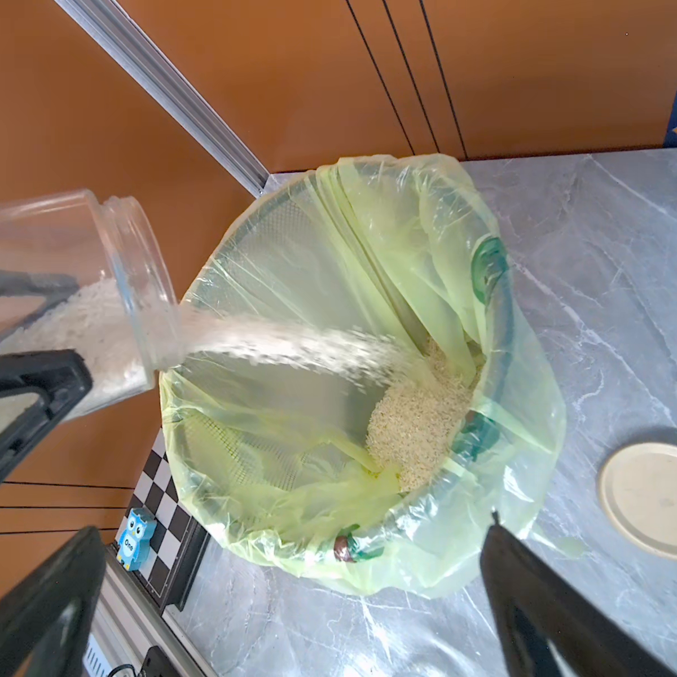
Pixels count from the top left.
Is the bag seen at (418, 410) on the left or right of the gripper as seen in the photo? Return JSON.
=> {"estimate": "right"}
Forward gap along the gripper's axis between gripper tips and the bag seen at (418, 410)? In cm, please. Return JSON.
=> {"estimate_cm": 26.4}
